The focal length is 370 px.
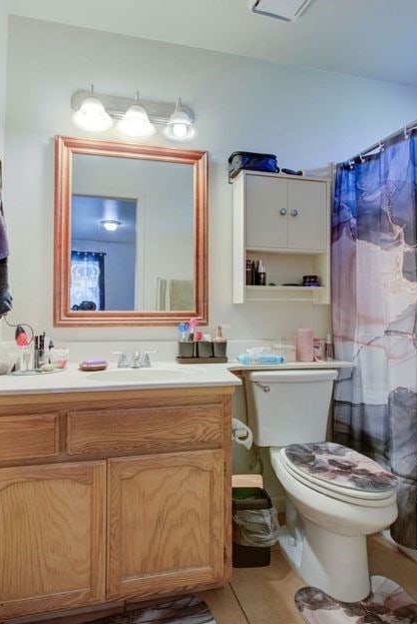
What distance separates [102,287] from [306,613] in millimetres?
1513

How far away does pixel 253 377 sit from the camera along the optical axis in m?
1.73

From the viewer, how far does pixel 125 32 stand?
1723 millimetres

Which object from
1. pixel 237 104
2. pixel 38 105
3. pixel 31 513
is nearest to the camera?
pixel 31 513

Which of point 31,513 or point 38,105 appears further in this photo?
point 38,105

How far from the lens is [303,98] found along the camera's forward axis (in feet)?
6.71

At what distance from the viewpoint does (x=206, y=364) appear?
72.1 inches

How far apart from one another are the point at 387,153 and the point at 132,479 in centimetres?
178

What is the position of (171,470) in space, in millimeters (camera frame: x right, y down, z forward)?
(-135, 559, 1336)

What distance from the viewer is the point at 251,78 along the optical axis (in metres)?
1.95

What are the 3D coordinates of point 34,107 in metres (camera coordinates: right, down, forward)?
(-0.83, -0.97, 1.62)

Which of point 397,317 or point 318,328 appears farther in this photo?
point 318,328

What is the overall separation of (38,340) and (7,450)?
1.71 feet

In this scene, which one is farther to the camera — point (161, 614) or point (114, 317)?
point (114, 317)

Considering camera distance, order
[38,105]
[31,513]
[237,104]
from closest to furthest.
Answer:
[31,513], [38,105], [237,104]

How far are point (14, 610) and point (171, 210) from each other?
1665 millimetres

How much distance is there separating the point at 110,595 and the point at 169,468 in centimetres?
45

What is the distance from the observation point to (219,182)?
6.29ft

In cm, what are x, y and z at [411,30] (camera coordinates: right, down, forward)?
(99, -139, 177)

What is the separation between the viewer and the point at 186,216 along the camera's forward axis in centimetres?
186

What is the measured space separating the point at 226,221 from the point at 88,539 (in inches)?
59.4

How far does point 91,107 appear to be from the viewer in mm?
1623

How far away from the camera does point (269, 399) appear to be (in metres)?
1.74
